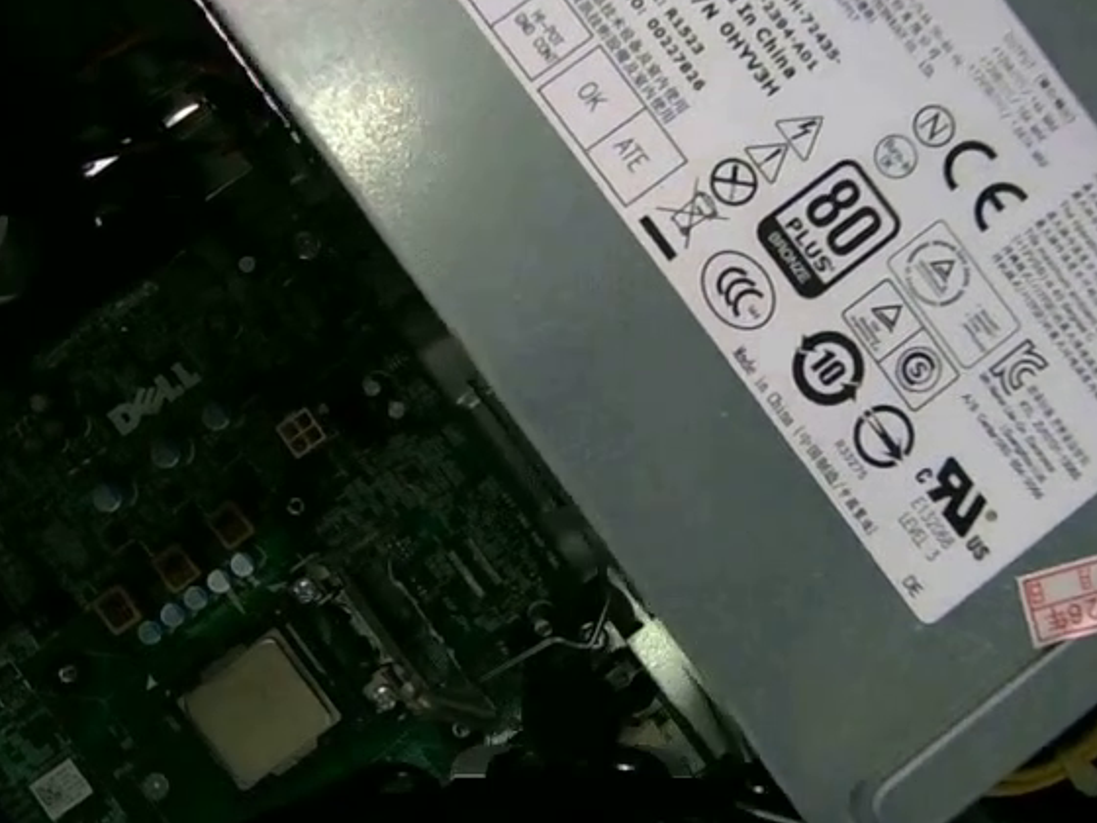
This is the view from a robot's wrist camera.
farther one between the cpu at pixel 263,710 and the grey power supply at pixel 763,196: the cpu
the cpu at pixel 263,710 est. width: 3.3 cm
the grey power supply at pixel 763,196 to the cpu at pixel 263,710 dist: 18.8 cm
